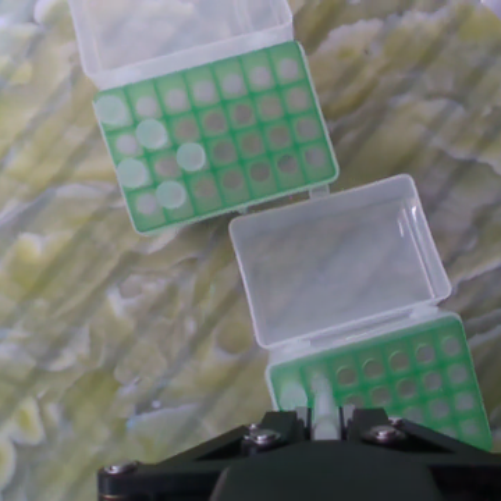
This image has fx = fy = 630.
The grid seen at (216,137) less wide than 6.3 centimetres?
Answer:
Nope
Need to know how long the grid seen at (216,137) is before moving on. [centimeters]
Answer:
11.9
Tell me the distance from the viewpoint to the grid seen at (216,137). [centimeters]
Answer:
36.2
